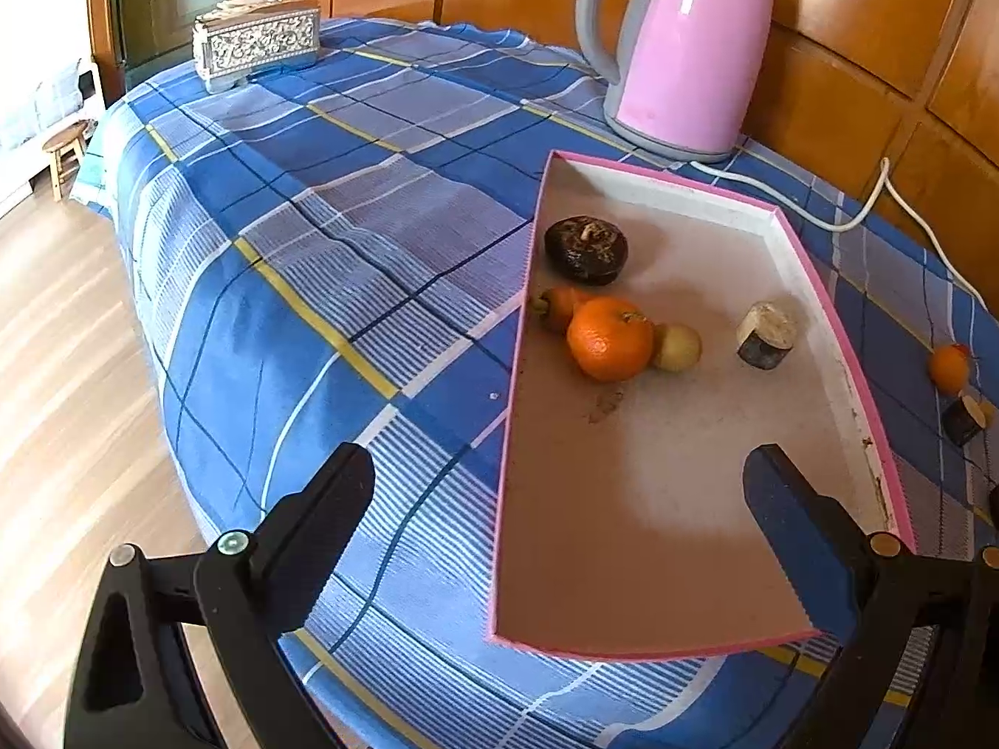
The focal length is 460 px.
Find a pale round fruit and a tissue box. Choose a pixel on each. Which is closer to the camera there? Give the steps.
Pale round fruit: at (678, 347), depth ≈ 20.5 cm
Tissue box: at (257, 40), depth ≈ 38.5 cm
Compare the depths: 20.5 < 38.5
Closer: pale round fruit
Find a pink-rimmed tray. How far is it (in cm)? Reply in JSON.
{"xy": [709, 553], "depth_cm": 15.9}
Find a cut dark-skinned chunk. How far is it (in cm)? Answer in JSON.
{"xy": [765, 335], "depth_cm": 22.3}
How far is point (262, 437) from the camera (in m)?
0.184
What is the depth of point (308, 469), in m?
0.172
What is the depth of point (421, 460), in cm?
16.9
